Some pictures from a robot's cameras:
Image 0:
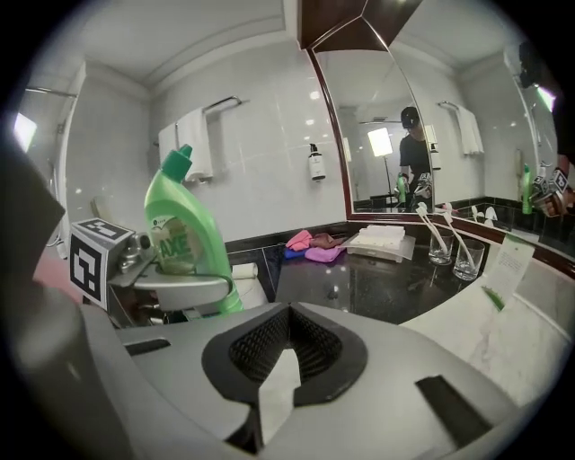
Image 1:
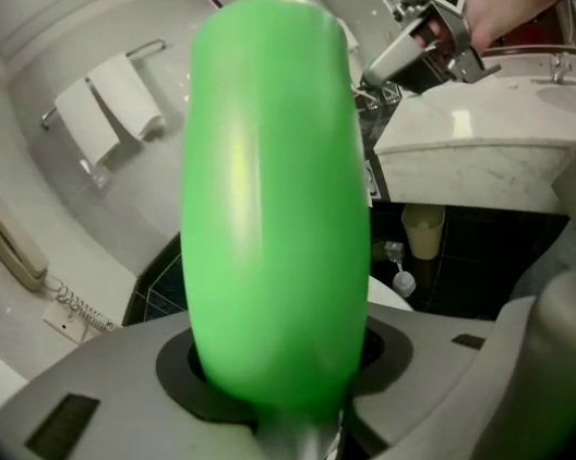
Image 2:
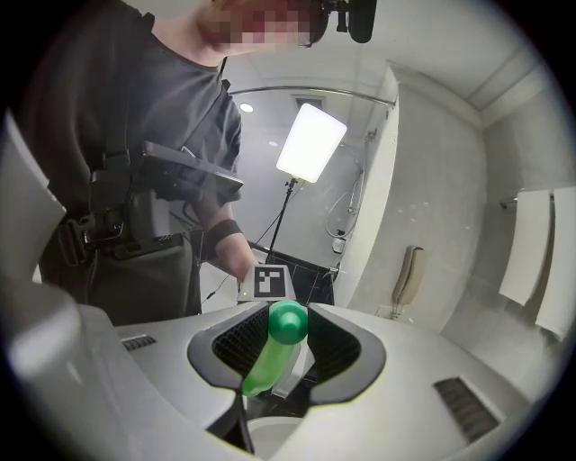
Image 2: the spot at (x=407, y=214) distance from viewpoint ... 0.41 meters
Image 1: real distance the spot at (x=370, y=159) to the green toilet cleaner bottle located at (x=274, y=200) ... 0.53 meters
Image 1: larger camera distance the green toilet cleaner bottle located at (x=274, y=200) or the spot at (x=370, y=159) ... the spot at (x=370, y=159)
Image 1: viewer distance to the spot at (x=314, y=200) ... 0.05 meters
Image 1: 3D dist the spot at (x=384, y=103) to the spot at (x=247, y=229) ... 1.03 meters
